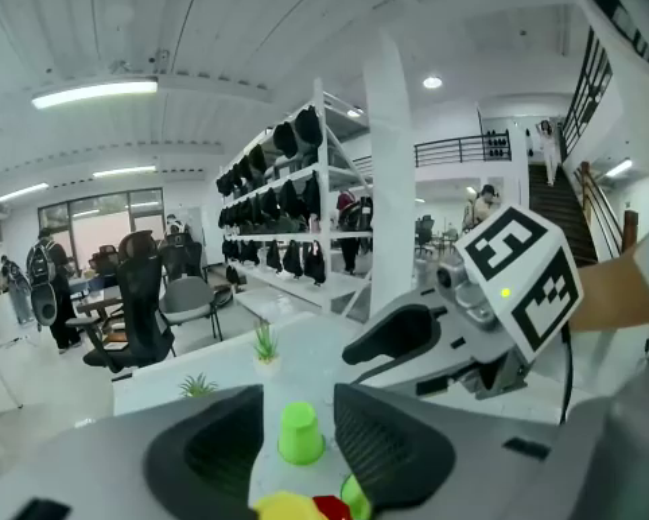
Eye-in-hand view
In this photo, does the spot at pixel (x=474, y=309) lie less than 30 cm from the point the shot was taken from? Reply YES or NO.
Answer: YES.
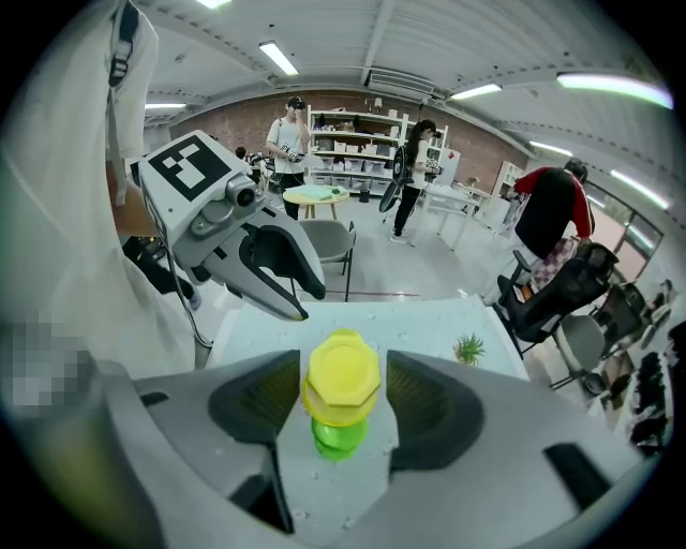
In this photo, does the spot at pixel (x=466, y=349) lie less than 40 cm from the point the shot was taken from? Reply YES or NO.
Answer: YES.
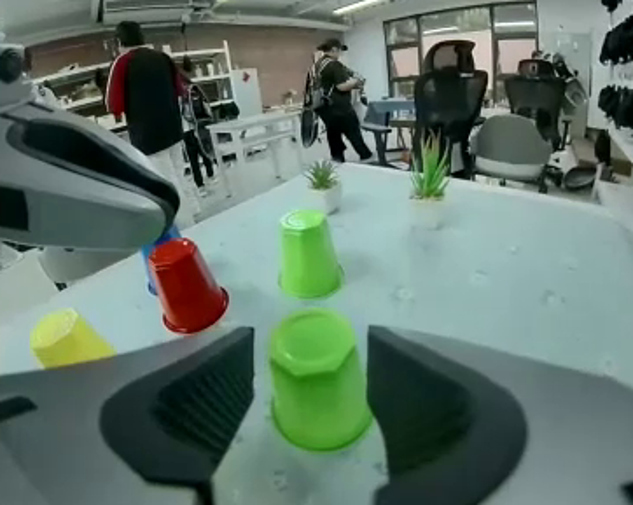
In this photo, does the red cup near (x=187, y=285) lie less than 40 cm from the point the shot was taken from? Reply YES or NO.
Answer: YES.
